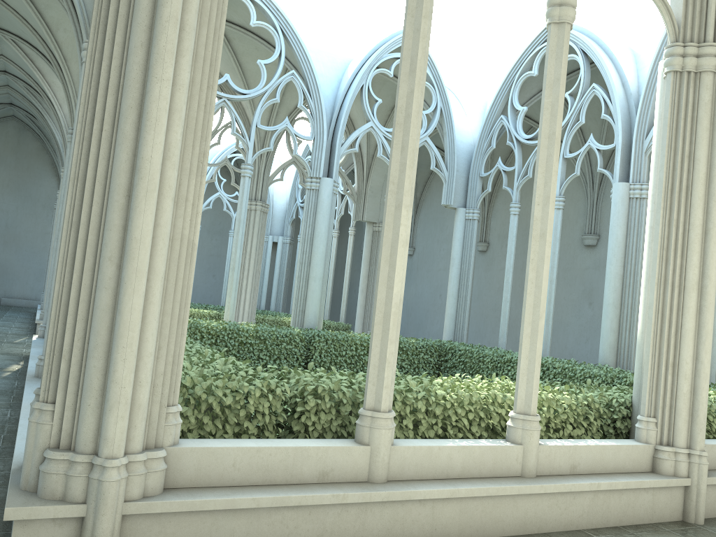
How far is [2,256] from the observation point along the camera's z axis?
25.5m

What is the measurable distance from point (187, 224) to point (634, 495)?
3986 millimetres

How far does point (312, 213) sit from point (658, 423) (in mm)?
8818

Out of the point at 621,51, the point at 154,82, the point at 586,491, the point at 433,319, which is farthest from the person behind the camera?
the point at 433,319

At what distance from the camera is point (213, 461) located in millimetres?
3531

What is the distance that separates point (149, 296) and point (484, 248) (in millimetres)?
18232

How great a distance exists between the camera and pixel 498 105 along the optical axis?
46.9 ft

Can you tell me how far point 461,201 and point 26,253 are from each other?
1970 centimetres

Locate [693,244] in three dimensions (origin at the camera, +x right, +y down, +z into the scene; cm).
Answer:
(287, -21, 529)

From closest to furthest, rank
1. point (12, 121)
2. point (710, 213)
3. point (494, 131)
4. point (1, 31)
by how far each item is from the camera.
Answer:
point (710, 213) < point (494, 131) < point (1, 31) < point (12, 121)

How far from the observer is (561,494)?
14.8ft

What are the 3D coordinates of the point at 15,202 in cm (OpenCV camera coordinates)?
(-1421, -274, 2569)

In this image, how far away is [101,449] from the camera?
10.1 feet

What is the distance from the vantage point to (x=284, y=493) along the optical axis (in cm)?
355

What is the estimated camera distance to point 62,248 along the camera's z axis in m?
3.25

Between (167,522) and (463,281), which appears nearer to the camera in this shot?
(167,522)

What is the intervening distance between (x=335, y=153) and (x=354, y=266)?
16499mm

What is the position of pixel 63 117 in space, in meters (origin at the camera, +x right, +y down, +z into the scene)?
(-8.93, -4.57, 18.79)

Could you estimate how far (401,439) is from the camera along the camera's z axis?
14.1 feet

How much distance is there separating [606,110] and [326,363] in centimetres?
710

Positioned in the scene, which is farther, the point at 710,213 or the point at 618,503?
the point at 710,213

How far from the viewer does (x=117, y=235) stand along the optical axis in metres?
3.18

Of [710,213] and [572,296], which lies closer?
[710,213]
